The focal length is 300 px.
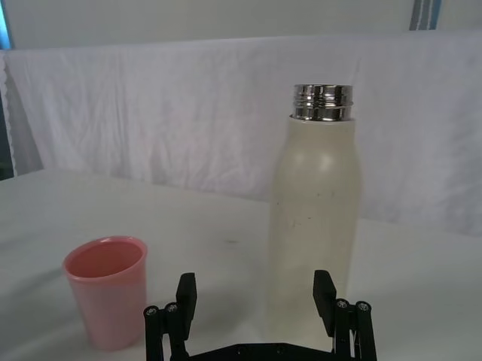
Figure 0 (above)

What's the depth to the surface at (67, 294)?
336 millimetres
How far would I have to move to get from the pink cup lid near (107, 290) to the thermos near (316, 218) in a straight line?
172 millimetres
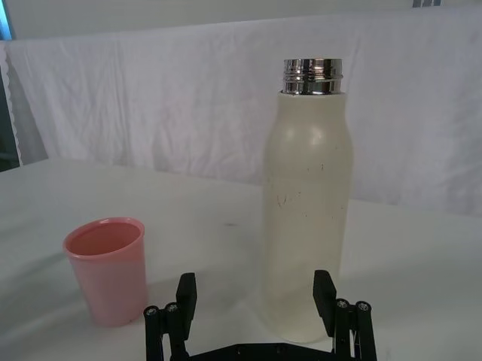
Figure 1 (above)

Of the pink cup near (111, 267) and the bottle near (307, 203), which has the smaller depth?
The bottle
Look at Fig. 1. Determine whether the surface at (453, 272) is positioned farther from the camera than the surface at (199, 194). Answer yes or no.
No
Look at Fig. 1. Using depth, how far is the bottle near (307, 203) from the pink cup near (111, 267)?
167 millimetres
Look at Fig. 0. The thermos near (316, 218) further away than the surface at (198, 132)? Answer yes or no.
No
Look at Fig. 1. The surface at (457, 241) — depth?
396 millimetres
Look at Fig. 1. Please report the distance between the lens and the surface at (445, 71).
464 millimetres
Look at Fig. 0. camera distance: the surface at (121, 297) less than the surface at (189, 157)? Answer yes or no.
Yes
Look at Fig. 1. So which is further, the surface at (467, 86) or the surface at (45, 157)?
The surface at (45, 157)
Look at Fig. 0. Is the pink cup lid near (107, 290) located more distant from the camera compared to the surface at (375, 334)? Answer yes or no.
No
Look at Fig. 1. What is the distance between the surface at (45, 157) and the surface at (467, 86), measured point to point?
1093 millimetres
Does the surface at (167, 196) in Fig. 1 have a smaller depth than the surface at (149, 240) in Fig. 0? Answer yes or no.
No
